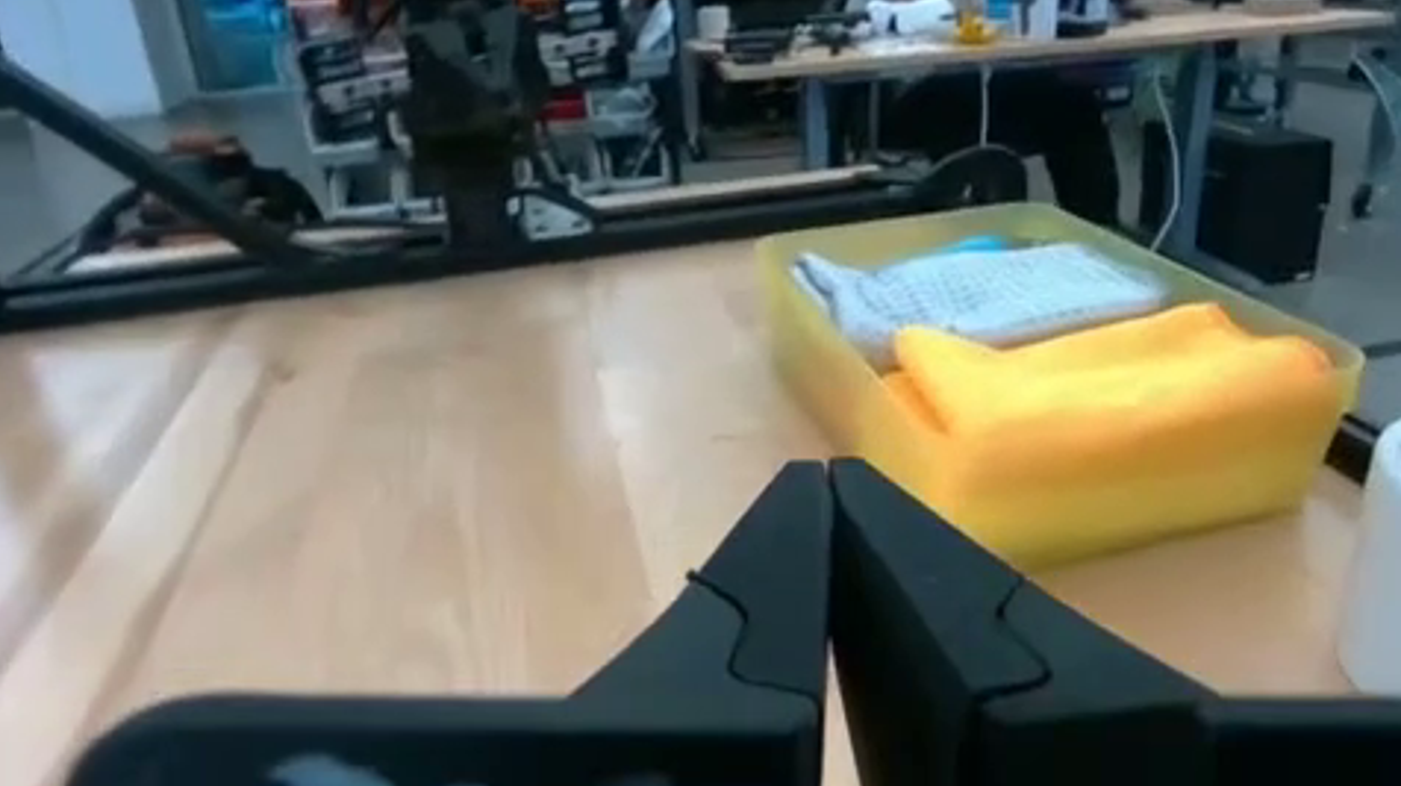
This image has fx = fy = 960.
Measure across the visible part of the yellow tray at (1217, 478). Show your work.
Physical size ≈ 27.0 cm
Opposite edges: (758, 258), (1295, 506)
Apparent size = √((1295 − 758)² + (506 − 258)²) = 592 px
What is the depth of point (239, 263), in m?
0.702
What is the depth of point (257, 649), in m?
0.346
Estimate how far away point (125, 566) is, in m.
0.399
